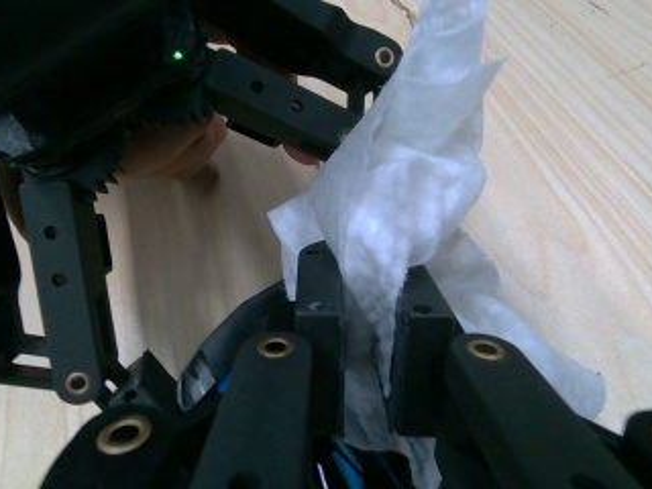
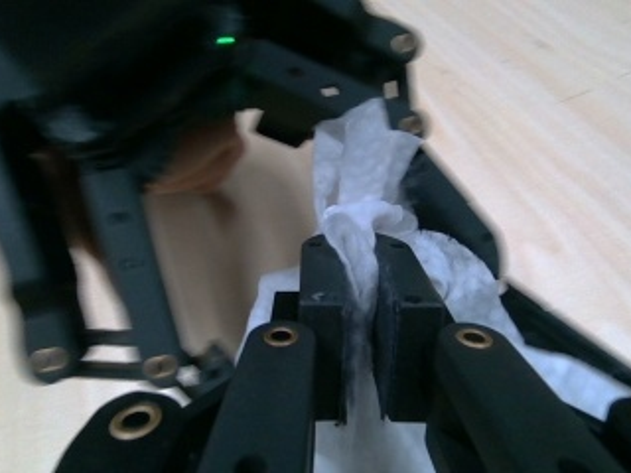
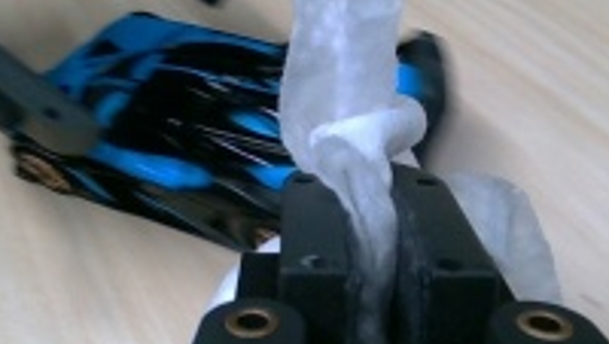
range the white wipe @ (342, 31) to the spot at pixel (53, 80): 15.5 cm
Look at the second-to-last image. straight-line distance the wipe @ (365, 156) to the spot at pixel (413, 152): 1.3 cm
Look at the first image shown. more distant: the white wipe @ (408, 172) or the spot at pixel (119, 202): The spot at pixel (119, 202)
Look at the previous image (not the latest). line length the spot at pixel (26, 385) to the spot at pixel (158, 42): 13.1 cm
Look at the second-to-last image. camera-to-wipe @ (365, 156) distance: 9.1 cm
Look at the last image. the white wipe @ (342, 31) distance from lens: 10.4 cm
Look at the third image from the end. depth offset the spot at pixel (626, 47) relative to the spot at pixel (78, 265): 10.6 cm
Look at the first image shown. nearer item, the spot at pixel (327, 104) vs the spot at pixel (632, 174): The spot at pixel (327, 104)
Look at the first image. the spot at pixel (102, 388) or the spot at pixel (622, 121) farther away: The spot at pixel (622, 121)
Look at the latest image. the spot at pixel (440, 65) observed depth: 18.1 cm
